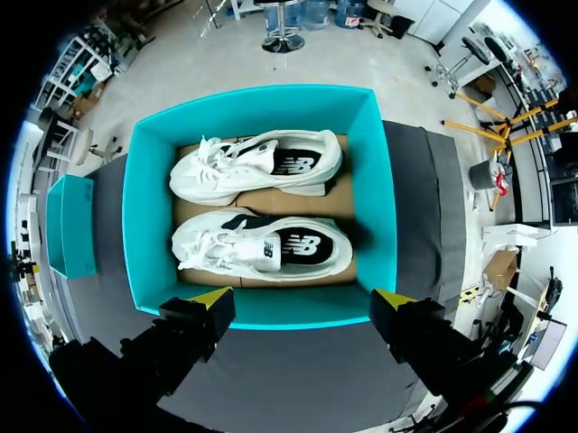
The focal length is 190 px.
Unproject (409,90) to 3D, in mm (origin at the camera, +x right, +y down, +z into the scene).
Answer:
(916, -1134, 1151)

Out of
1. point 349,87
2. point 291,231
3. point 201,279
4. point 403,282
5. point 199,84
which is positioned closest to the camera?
point 349,87

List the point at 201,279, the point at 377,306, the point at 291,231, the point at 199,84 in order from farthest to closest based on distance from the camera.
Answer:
the point at 199,84
the point at 201,279
the point at 291,231
the point at 377,306

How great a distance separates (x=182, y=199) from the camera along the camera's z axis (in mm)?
319

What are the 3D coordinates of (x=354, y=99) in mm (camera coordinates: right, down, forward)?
(72, -171, 219)

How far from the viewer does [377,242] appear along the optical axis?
24.3 centimetres

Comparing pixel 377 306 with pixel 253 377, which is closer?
pixel 377 306

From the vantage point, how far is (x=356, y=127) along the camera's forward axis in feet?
0.901

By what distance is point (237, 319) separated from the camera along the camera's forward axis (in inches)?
7.84

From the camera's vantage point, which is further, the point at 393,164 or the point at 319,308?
the point at 393,164

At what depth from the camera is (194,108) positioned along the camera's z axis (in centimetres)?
20.2

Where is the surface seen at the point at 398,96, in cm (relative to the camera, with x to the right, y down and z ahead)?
(77.2, -101.2, 114.5)

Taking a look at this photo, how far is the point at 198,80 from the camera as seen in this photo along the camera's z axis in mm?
1089

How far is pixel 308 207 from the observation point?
12.93 inches

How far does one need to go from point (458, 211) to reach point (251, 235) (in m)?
0.460

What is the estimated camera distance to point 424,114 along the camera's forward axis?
1154 millimetres

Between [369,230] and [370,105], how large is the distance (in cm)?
17.8

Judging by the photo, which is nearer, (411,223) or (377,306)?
(377,306)

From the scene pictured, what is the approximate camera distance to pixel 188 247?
0.249 m

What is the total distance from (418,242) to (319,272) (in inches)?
9.56

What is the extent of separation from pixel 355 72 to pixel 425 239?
1480 mm

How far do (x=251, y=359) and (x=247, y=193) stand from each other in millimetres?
354

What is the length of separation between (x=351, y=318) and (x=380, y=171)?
0.590 ft
